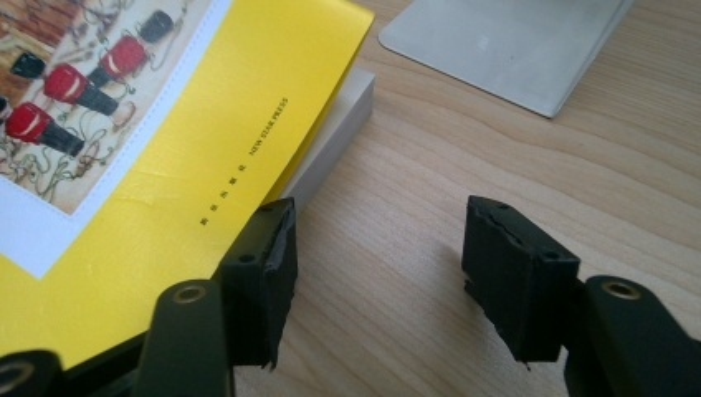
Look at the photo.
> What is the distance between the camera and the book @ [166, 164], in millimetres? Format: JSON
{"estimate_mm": 98}
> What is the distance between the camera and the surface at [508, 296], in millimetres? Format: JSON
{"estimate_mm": 74}
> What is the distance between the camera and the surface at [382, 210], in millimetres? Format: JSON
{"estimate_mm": 119}
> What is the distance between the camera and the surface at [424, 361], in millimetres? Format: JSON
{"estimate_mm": 95}
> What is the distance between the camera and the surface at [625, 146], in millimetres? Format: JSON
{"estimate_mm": 133}
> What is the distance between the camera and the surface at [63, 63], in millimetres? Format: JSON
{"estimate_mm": 107}
